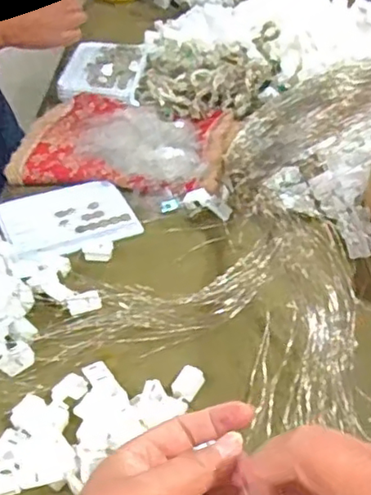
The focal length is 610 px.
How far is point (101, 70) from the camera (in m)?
0.80
